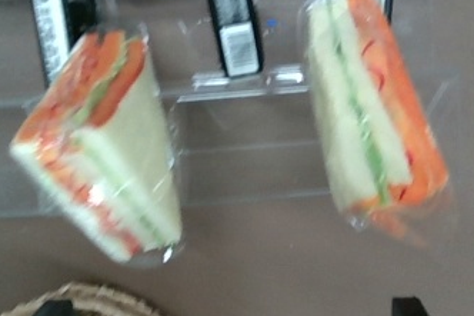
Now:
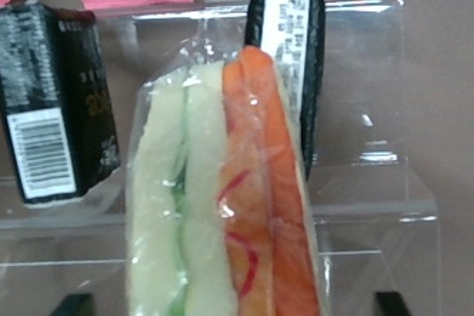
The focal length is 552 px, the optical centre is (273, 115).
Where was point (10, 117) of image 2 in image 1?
[221, 31]
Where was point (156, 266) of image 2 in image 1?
[337, 82]
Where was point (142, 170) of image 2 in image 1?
[318, 44]
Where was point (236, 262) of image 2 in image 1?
[374, 78]
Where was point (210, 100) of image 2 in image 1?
[345, 13]
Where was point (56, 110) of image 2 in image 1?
[248, 25]
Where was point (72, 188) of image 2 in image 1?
[255, 69]
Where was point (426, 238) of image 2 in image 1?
[439, 123]
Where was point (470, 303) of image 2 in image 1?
[469, 167]
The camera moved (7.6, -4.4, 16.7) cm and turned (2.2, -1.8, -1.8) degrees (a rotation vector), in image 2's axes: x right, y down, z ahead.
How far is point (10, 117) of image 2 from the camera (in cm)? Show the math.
Same point in image 1: (221, 31)
Lens distortion: small
Without the rotation = (221, 31) rotated by (-2.2, 1.8, 1.8) degrees = (241, 51)
Disparity in x = 241 − 10 = 231 px
Pixels from centre = 241 − 273 = -32 px
Depth = (focal length × move right − pixels from centre × move ahead) ÷ disparity = (552 × 7.6 − (-32) × 16.7) ÷ 231 = (4195.2 − (-534.4)) ÷ 231 = 4729.6 ÷ 231 = 20.5 cm
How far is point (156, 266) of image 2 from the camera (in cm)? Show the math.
Same point in image 1: (337, 82)
Lens distortion: small
Without the rotation = (337, 82) rotated by (-2.2, 1.8, 1.8) degrees = (355, 105)
Disparity in x = 355 − 156 = 199 px
Pixels from centre = 355 − 273 = 82 px
Depth = (focal length × move right − pixels from centre × move ahead) ÷ disparity = (552 × 7.6 − 82 × 16.7) ÷ 199 = (4195.2 − 1369.4) ÷ 199 = 2825.8 ÷ 199 = 14.2 cm
